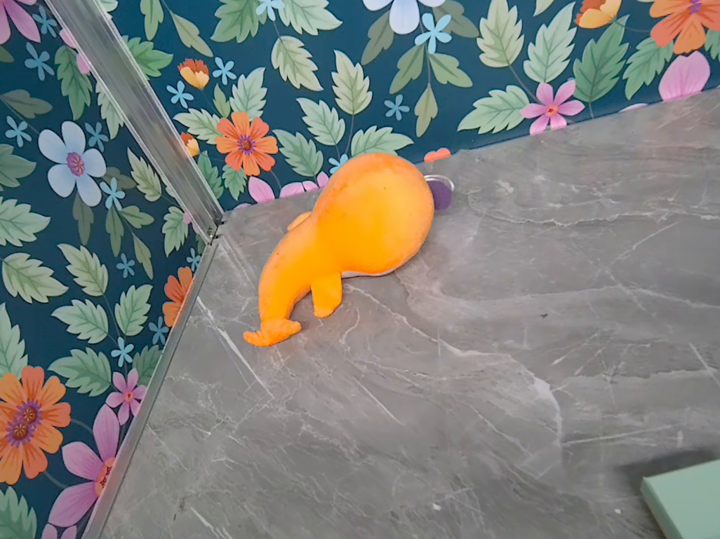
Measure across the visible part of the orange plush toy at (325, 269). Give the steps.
True span ≈ 22.2 cm
Edge pixels: (259, 345), (415, 167)
Apparent span = √((415 - 259)² + (345 - 167)²) = 237 px
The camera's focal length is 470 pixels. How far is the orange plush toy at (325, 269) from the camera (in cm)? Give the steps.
Distance from the camera = focal length × true span / apparent span = 470 × 22.2 / 237 = 44.0 cm
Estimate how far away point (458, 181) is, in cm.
53.3
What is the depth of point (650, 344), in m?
0.338
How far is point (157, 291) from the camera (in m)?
0.642
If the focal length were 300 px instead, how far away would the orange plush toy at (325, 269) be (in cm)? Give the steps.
Distance from the camera = focal length × true span / apparent span = 300 × 22.2 / 237 = 28.1 cm
